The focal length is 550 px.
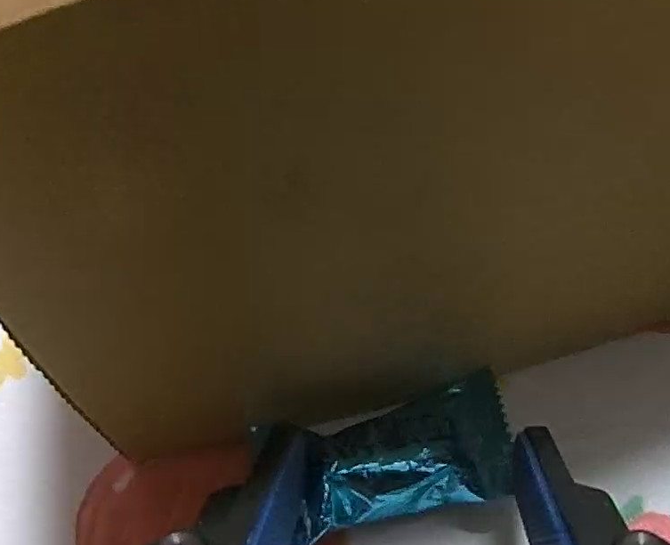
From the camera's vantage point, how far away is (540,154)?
87 mm

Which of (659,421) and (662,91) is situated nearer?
(662,91)

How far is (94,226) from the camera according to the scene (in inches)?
3.15

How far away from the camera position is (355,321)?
0.113 m

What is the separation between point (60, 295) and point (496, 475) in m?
0.103

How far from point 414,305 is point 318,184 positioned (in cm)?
4.1

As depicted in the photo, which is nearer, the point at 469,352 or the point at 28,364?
the point at 469,352

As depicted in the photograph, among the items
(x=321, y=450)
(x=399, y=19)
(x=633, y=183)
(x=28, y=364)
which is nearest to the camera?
(x=399, y=19)

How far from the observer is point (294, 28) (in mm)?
63

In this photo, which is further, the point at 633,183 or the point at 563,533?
the point at 633,183

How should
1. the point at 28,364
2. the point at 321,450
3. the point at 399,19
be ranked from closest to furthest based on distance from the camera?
the point at 399,19 → the point at 321,450 → the point at 28,364

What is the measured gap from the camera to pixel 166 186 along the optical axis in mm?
77

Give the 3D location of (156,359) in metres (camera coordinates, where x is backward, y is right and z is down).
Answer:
(-0.109, -0.037, 0.017)

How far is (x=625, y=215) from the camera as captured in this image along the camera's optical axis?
0.105 meters

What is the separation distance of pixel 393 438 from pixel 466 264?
0.163ft

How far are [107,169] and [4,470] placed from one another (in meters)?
0.129

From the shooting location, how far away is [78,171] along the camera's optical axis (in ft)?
0.235

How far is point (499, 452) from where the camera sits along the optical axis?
123 millimetres

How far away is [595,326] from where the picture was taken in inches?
5.58

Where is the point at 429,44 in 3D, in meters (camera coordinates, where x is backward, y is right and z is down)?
(-0.068, 0.012, -0.031)

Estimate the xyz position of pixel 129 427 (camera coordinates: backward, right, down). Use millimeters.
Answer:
(-128, -53, 38)

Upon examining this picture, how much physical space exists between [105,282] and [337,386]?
0.064 metres

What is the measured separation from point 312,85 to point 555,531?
77 millimetres
